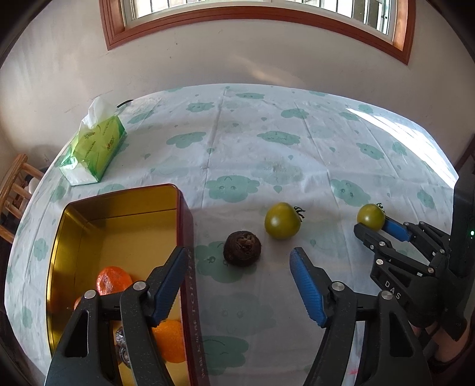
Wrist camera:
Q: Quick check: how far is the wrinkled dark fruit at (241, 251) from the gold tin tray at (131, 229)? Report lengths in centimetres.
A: 13.9 centimetres
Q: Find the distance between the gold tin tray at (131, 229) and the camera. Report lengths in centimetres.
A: 19.5 centimetres
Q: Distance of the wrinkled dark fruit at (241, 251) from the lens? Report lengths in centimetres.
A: 16.4 centimetres
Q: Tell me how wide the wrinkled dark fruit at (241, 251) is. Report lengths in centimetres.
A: 3.5 centimetres
